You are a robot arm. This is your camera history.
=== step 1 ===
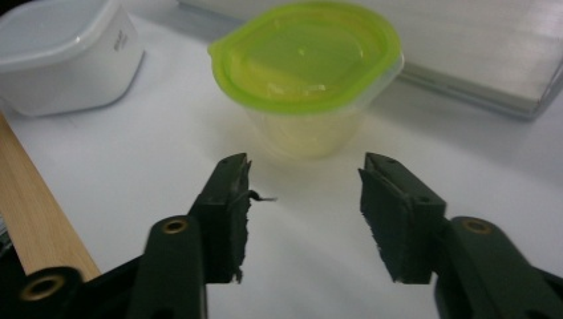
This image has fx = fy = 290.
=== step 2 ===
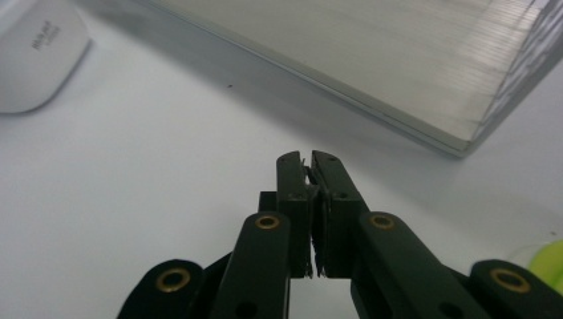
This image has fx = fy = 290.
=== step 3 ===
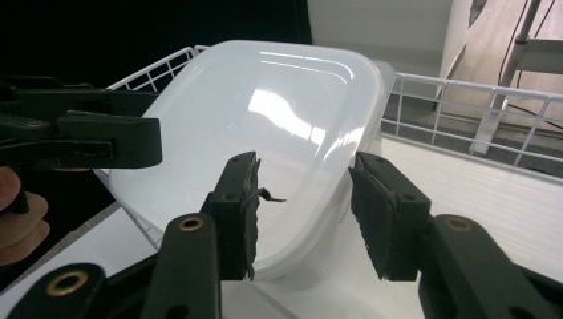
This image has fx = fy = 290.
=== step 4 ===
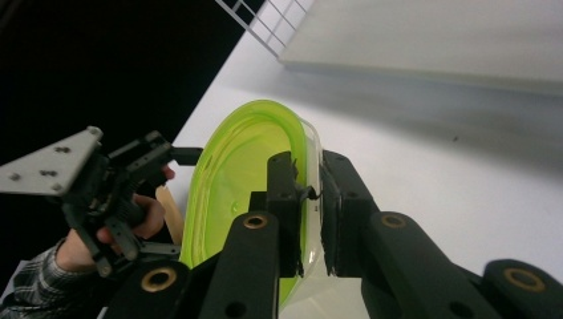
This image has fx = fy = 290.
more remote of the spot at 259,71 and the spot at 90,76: spot at 90,76
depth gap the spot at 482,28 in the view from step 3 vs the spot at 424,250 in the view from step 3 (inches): 81.1
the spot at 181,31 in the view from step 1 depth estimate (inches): 13.1
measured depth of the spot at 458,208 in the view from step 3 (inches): 6.7
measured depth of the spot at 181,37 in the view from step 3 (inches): 44.0
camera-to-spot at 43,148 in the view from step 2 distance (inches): 8.0
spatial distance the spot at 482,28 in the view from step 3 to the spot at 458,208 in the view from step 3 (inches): 102.4
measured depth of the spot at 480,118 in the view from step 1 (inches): 7.6
